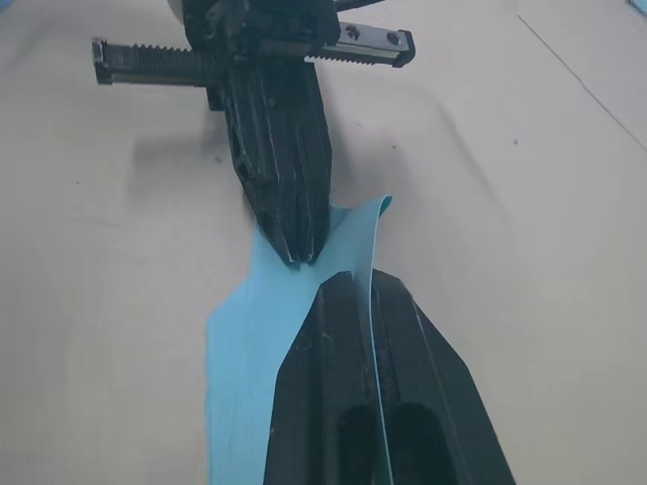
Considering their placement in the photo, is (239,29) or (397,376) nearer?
(397,376)

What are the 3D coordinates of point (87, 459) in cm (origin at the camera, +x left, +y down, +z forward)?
(6.6, 6.1, 10.9)

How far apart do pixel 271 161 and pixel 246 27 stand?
1.72 inches

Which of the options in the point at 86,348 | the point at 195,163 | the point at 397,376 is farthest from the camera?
the point at 195,163

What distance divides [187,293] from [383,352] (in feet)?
0.313

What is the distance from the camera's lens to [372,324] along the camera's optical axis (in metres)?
0.071

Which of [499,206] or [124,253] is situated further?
[499,206]

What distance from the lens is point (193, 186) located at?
169 millimetres

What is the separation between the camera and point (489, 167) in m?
0.218

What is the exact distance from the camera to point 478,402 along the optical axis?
0.201ft

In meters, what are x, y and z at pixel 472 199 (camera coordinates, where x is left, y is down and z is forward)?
(-0.075, -0.020, 0.200)

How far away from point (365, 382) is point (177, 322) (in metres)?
0.092

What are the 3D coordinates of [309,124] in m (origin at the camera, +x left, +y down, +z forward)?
(0.005, -0.043, 0.149)

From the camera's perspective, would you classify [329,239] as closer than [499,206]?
Yes

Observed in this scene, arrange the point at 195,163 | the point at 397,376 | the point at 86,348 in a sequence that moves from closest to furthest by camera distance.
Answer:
1. the point at 397,376
2. the point at 86,348
3. the point at 195,163

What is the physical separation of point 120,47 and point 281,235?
0.087 m

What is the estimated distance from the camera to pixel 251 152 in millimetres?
139

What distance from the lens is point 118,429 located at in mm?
114

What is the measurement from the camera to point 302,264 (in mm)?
146

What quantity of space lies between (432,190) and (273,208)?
92mm

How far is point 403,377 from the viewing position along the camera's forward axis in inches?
2.44

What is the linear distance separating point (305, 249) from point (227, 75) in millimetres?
71

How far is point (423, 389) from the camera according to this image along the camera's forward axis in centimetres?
6.1
